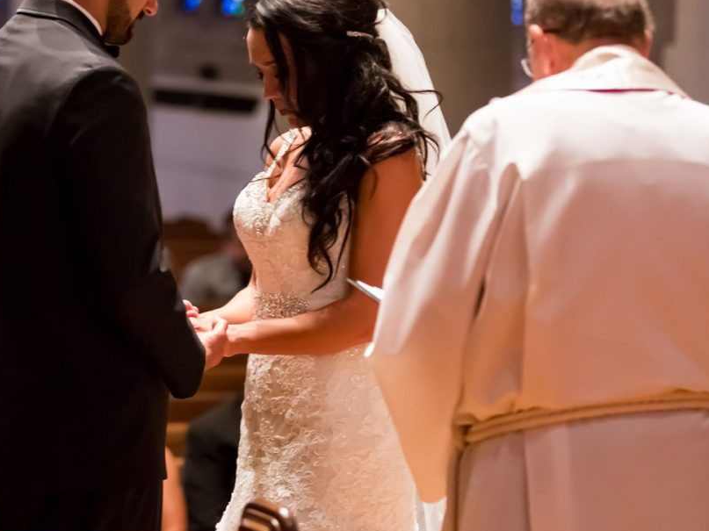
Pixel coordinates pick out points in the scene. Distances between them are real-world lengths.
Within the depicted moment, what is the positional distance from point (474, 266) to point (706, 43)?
7105 mm

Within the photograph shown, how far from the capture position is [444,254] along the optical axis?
3318 millimetres

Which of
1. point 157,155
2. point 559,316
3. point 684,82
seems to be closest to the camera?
point 559,316

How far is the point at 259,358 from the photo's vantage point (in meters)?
4.21

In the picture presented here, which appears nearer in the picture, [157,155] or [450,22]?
[450,22]

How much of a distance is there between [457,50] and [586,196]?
7091 millimetres

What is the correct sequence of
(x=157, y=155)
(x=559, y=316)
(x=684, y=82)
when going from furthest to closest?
(x=157, y=155) > (x=684, y=82) > (x=559, y=316)

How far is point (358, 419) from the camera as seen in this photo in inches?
161

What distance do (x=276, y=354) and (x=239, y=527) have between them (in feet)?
2.81

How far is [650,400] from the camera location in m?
3.43

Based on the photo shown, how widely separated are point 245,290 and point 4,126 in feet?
3.22

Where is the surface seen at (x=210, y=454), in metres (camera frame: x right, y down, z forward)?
(-0.47, 0.62, 6.19)

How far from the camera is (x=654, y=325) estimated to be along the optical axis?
11.1ft

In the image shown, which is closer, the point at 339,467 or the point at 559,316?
the point at 559,316

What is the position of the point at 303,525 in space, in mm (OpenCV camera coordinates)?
(-111, 566, 4095)

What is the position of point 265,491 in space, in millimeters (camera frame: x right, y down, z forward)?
(-195, 497, 4129)

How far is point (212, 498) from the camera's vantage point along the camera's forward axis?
6.12m

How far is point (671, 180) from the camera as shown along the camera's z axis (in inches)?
132

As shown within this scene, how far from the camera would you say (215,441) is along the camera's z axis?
619cm

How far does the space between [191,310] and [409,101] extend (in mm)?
640

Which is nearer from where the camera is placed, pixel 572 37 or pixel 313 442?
pixel 572 37

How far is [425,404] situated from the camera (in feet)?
11.2

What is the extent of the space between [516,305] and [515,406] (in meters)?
0.21
